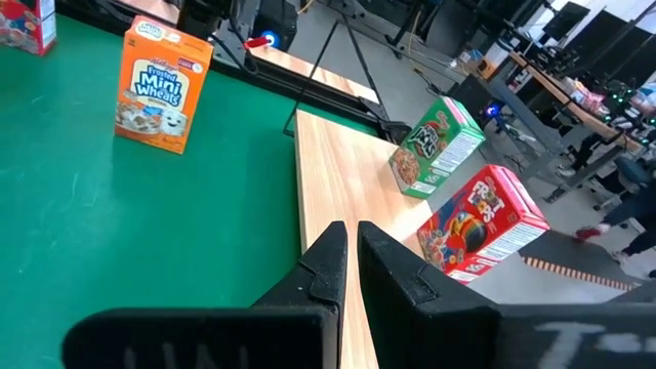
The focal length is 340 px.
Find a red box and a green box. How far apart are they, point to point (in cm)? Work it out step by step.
Red box: at (488, 220), depth ≈ 32.5 cm
Green box: at (445, 137), depth ≈ 40.6 cm
Offset in the image plane ≈ 9.3 cm
Depth offset = 40.6 - 32.5 = 8.1 cm
Total distance = sqrt(offset in the image plane^2 + depth offset^2) = sqrt(9.3^2 + 8.1^2) = 12.3 cm
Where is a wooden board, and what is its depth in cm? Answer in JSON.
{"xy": [350, 193], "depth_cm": 41.0}
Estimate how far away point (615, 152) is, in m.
2.785
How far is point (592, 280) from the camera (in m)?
2.353
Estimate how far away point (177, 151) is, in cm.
37.8
